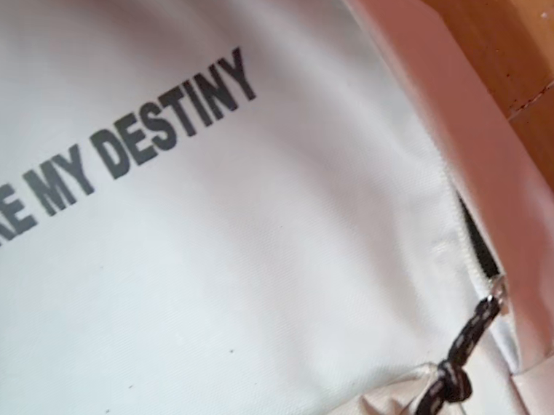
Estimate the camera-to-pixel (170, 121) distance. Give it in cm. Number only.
19.4

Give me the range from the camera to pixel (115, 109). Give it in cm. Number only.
19.7

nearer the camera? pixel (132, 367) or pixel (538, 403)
pixel (538, 403)

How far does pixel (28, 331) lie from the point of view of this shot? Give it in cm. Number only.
22.6

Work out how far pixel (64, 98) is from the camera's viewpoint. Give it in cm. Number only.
19.9

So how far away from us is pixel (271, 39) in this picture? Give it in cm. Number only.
18.3

